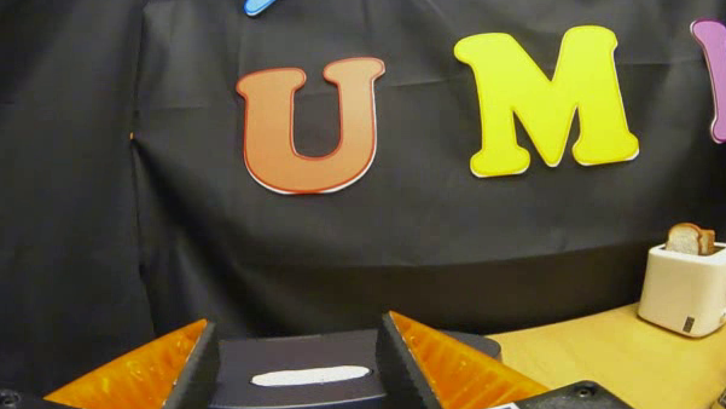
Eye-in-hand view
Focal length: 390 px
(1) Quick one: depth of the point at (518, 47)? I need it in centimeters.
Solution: around 59cm
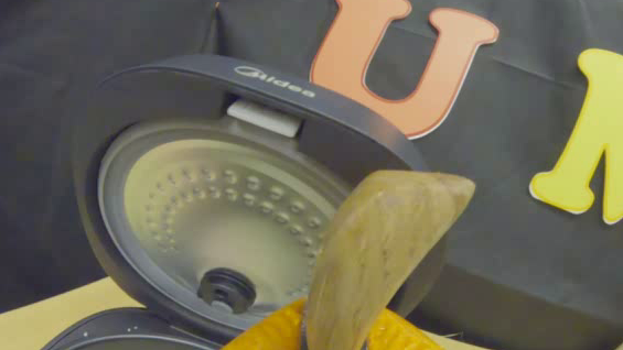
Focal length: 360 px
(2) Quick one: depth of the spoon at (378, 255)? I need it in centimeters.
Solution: around 8cm
